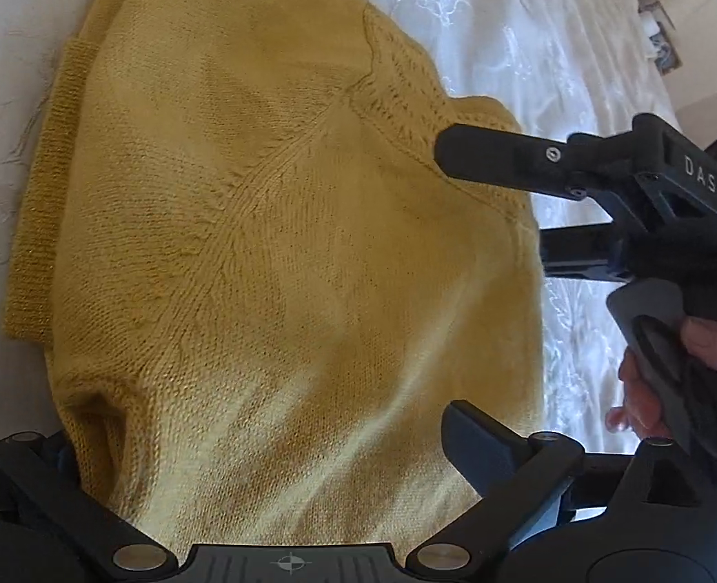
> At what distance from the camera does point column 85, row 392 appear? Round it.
About 4in.
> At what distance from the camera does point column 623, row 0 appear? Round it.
About 39in.
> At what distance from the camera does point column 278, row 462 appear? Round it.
About 5in.
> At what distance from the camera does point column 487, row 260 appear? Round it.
About 8in.
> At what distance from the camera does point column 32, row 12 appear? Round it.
About 4in.
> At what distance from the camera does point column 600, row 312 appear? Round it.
About 13in.
